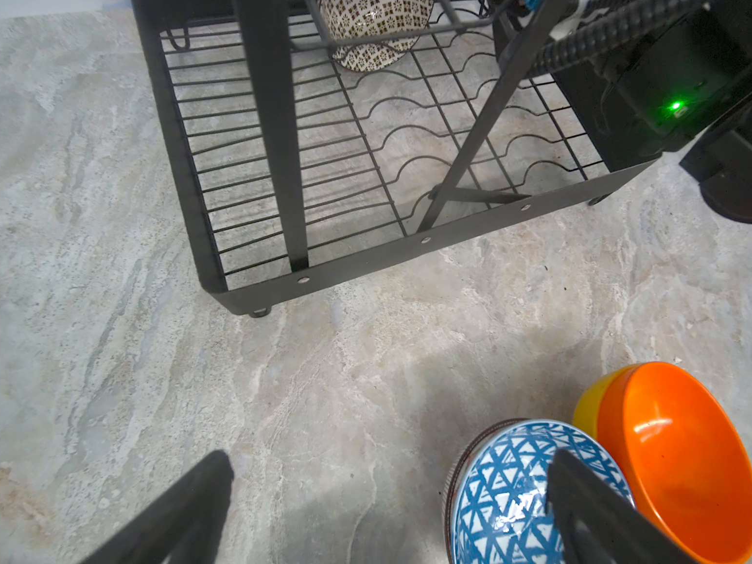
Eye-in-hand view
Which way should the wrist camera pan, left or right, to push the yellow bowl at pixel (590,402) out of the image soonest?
Left.
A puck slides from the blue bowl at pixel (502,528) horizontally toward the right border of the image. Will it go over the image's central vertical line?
No.
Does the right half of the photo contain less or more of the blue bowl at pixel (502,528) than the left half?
More.
